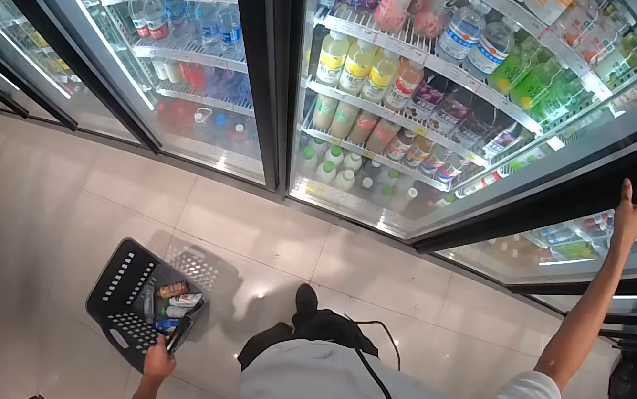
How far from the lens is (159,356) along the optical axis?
1.862 ft

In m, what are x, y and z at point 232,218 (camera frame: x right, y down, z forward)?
(-0.476, 0.100, 1.585)

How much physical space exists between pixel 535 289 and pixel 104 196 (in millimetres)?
2781

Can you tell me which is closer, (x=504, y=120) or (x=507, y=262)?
(x=504, y=120)

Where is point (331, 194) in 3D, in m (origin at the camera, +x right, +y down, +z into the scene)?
(0.061, -0.025, 1.375)

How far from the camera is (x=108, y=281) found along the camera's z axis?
39.04 inches

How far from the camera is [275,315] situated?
140.8 cm

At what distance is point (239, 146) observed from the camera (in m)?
1.214

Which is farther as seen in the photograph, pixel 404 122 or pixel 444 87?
pixel 404 122

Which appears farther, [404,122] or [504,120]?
[404,122]

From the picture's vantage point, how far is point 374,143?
41.22 inches

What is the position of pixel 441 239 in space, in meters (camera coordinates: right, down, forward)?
(0.503, 0.149, 1.110)

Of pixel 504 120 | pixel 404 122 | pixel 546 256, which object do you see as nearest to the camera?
pixel 504 120

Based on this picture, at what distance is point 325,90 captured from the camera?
0.807m

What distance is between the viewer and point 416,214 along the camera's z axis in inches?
48.74

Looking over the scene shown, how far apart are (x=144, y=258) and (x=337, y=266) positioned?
39.92 inches

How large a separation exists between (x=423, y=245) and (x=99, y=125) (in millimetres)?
1858

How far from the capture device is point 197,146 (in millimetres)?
1230

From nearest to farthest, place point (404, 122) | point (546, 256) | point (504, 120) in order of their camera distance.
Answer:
point (504, 120), point (404, 122), point (546, 256)

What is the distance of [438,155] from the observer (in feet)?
3.149

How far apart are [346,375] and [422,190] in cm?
98.2

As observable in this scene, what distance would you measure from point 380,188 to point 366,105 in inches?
21.45

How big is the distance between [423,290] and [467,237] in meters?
0.783
